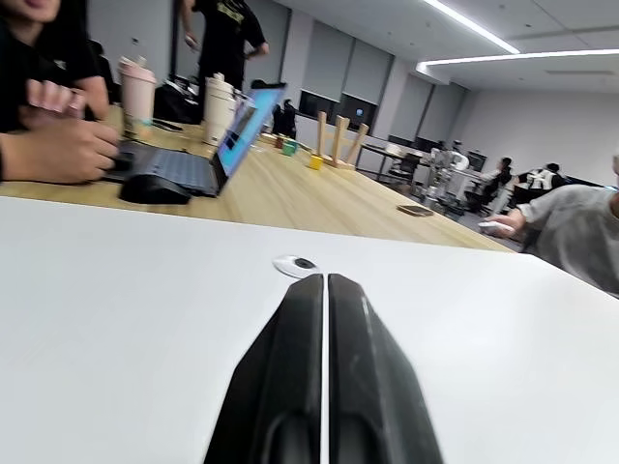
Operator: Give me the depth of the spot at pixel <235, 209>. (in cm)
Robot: 51.2
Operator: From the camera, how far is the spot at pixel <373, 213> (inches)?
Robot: 29.9
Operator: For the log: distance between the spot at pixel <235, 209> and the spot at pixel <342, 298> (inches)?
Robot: 18.3
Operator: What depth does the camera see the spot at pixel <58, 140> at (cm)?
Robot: 39.8
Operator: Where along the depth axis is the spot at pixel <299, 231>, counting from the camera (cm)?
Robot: 45.2
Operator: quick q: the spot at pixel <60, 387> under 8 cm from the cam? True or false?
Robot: False.
